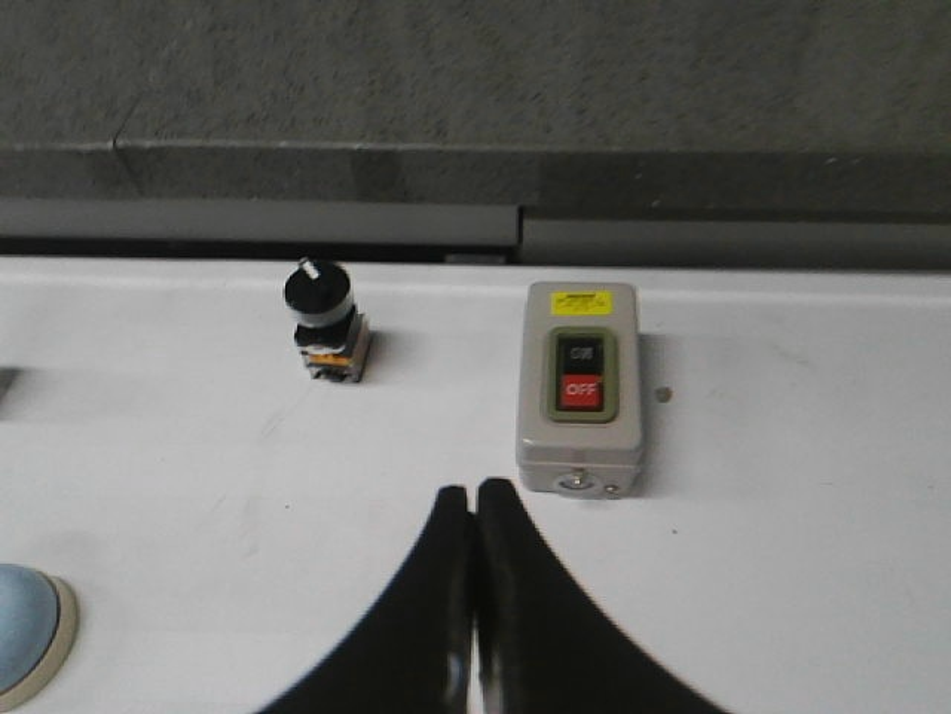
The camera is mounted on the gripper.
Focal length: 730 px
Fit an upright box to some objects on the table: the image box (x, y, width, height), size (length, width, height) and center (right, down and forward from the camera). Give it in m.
1. black rotary switch: [284, 259, 86, 122], [0.034, 0.033, 0.077], [-0.078, -0.017, 0.393] m

